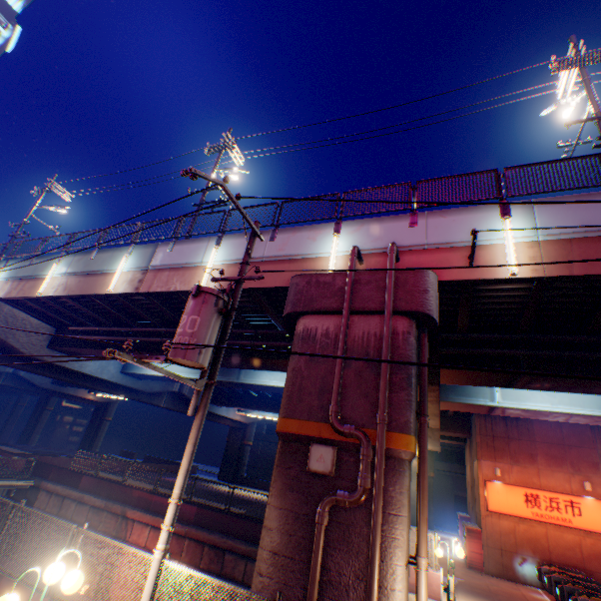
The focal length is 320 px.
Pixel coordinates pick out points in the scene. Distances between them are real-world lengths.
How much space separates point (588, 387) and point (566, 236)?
5.61 metres

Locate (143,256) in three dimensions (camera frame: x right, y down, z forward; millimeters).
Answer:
(-7046, -2004, 14548)

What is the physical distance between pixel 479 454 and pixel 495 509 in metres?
2.95

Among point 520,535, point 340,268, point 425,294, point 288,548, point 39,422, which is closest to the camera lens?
point 288,548

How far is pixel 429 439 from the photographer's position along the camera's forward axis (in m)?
23.6

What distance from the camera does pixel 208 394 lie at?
6.96 meters

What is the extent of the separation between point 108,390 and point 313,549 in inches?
943

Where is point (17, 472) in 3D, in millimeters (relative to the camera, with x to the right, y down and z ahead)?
(-17874, 10878, 20458)

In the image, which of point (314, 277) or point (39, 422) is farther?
point (39, 422)

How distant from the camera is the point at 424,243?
31.4 feet

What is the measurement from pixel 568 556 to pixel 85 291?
92.0 feet

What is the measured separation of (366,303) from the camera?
843 cm

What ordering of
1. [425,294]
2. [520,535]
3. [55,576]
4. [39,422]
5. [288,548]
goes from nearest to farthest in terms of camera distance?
[55,576]
[288,548]
[425,294]
[520,535]
[39,422]

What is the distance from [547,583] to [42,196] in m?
38.3

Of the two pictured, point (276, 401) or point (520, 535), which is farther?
point (276, 401)

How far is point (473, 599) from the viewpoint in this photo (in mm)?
12897

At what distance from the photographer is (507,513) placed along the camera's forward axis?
18.0 m

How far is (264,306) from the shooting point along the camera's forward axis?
489 inches

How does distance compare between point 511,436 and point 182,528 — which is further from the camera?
point 511,436

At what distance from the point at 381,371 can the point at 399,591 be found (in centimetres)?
399

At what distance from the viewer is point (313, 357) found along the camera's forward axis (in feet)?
27.4

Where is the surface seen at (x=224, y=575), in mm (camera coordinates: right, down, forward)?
(-3558, 12856, 14841)

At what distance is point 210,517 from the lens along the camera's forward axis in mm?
16477
